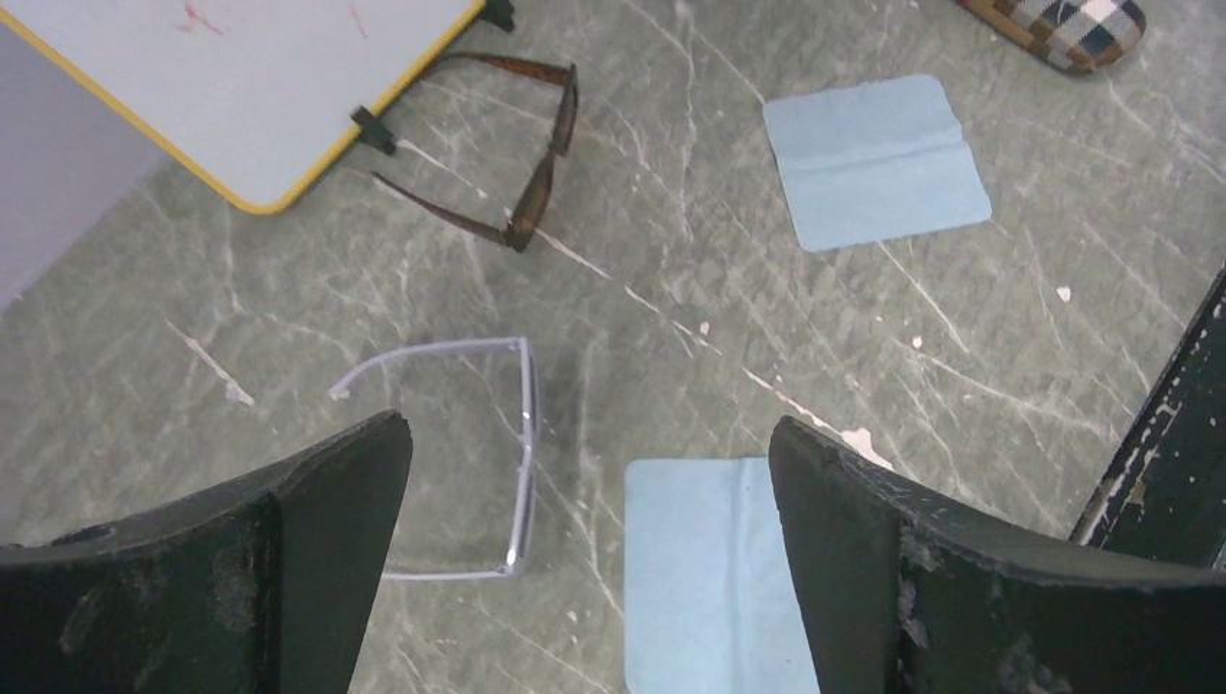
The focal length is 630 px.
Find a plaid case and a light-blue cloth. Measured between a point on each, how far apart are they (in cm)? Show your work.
Plaid case: at (1083, 29), depth ≈ 44.3 cm
Light-blue cloth: at (879, 174), depth ≈ 45.8 cm
Offset in the image plane ≈ 17.3 cm
Depth offset = 45.8 - 44.3 = 1.5 cm
Total distance = √(offset in the image plane² + depth offset²) = √(17.3² + 1.5²) = 17.4 cm
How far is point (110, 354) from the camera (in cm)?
46.5
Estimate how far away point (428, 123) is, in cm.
50.5
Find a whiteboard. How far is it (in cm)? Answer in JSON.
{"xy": [240, 78], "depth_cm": 43.0}
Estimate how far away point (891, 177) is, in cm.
45.6
